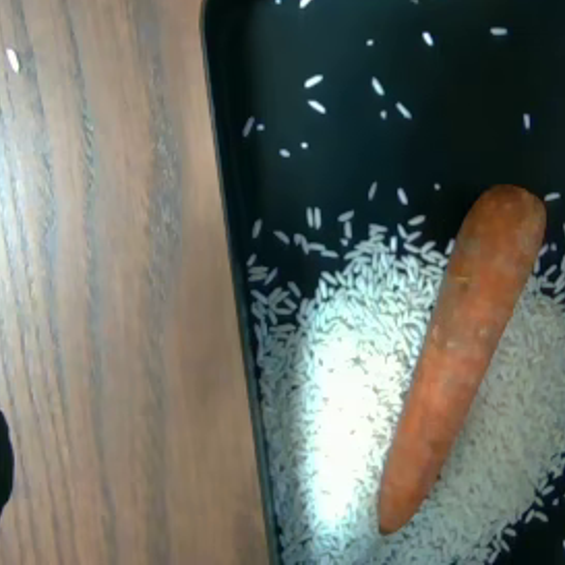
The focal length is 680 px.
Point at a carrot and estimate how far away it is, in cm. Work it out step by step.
Position in the image: (501, 234)
Edge pixels: (379, 522), (521, 189)
Size in the image = sqrt((521 - 379)^2 + (522 - 189)^2) = 362 px
True size: about 12.9 cm
Distance from the camera = focal length * true size / size in the image = 680 * 12.9 / 362 = 24.2 cm
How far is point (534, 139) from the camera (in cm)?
25.3
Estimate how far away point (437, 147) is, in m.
0.24
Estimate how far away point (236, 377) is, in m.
0.24
